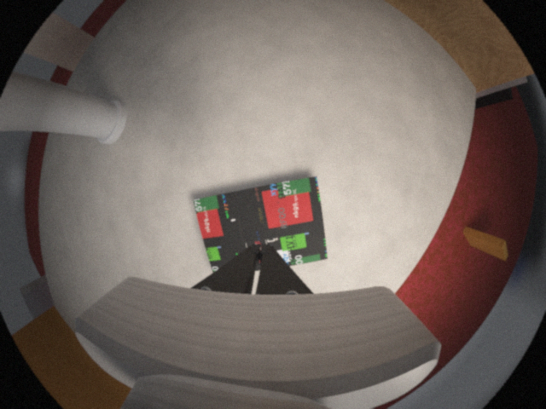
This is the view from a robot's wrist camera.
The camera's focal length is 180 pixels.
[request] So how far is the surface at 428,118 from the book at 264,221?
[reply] 0.348 m
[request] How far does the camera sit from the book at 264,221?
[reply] 0.244 m
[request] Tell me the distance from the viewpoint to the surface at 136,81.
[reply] 0.226 m
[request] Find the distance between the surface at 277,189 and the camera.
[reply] 0.238 m
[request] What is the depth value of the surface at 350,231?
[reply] 0.252 m
